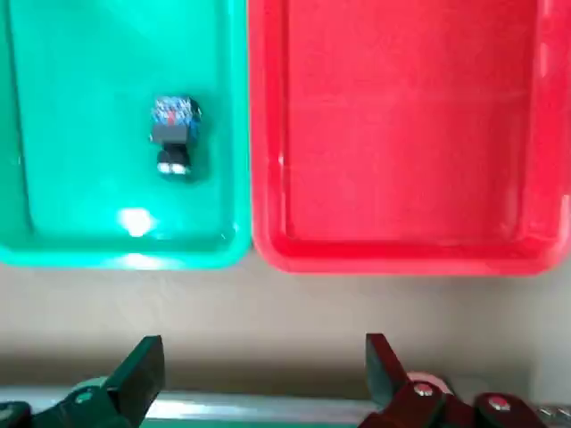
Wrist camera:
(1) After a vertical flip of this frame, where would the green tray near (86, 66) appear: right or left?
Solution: left
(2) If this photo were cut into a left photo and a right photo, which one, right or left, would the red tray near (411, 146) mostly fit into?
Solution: right
